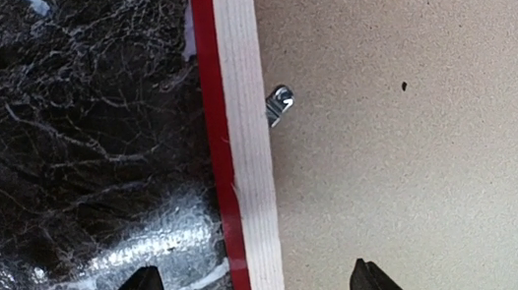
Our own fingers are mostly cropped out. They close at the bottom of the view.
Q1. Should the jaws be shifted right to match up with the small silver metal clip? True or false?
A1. true

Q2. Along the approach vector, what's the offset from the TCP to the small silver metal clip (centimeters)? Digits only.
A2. 6.8

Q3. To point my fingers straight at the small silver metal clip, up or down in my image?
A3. up

